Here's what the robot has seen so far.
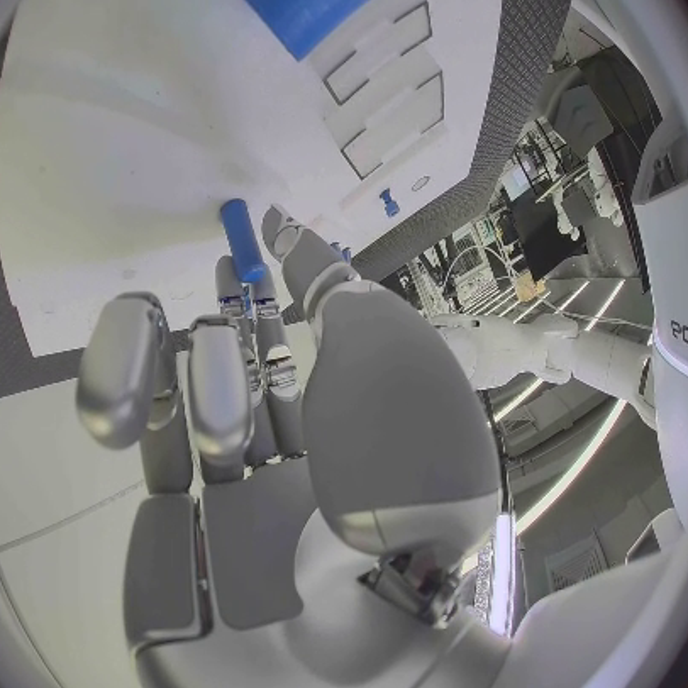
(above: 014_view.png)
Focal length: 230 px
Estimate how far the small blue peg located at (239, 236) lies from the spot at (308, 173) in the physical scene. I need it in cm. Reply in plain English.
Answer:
I get 6.4 centimeters.
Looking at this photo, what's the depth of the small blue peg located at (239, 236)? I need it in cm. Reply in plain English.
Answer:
Its depth is about 10.8 centimeters.
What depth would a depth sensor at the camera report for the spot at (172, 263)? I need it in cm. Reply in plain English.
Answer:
The depth is 12.9 centimeters.
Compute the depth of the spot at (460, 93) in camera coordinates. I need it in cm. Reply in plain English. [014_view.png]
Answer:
It's 12.0 centimeters away.
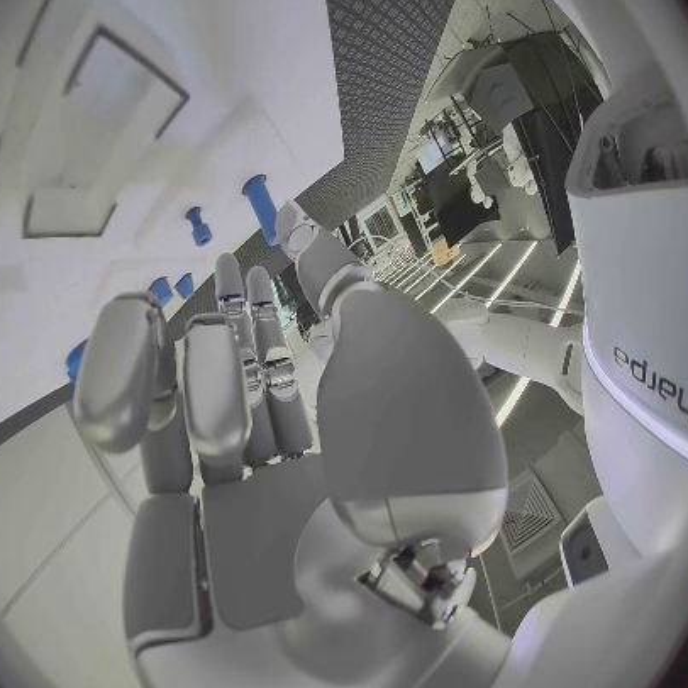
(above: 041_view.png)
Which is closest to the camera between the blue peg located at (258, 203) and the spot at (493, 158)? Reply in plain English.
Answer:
It looks like the blue peg located at (258, 203) is nearer.
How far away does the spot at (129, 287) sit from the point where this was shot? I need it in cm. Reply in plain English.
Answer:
The depth is 13.0 centimeters.
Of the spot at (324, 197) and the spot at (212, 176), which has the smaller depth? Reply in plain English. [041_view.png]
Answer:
The spot at (212, 176) is the nearer one.
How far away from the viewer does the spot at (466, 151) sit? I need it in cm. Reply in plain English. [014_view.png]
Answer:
Around 20.9 centimeters.
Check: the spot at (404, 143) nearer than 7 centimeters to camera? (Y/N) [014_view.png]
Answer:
N.
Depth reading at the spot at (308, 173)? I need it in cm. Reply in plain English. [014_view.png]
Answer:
13.6 centimeters or so.
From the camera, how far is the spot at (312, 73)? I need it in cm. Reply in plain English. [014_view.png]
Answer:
7.5 centimeters, roughly.
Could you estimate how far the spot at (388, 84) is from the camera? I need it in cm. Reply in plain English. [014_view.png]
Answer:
It's 8.5 centimeters away.
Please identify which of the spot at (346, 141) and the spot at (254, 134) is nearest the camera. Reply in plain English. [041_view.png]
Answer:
Should be the spot at (254, 134).
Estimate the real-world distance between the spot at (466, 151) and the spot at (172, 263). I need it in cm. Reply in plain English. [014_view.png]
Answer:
About 31.4 centimeters, straight-line.
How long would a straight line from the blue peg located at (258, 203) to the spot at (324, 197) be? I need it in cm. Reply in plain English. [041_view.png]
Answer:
They're about 20.4 centimeters apart.
